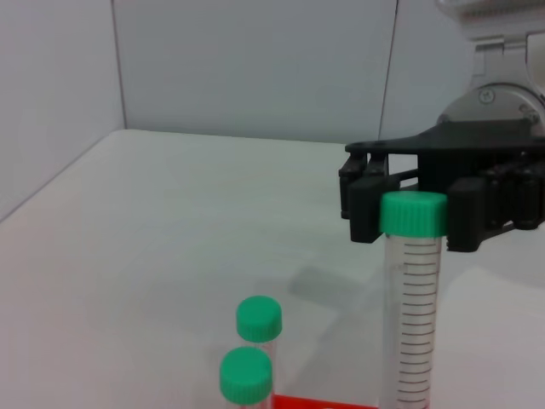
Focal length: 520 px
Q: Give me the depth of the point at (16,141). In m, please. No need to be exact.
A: Looks like 0.52 m.
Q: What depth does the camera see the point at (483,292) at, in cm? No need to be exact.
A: Somewhere near 45 cm.
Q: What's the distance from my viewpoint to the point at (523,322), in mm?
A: It's 421 mm away.
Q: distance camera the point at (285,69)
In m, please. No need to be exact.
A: About 0.73 m from the camera.
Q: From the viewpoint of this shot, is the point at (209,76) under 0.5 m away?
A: No
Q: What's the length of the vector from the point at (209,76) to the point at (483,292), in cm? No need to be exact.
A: About 47 cm, straight-line.
